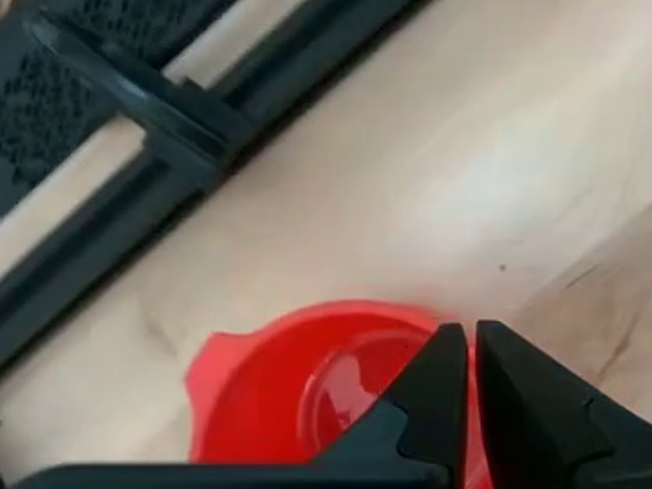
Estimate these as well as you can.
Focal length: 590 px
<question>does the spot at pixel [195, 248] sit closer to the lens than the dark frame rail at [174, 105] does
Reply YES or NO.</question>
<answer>NO</answer>
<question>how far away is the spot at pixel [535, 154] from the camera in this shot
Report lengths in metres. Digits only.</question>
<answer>0.177</answer>
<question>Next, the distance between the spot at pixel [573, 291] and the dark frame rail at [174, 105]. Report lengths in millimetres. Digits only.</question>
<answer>132</answer>
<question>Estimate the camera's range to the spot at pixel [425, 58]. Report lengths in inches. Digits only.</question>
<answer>7.4</answer>
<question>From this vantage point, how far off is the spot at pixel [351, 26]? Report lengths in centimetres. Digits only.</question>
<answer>17.9</answer>
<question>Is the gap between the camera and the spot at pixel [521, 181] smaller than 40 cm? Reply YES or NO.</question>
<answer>YES</answer>
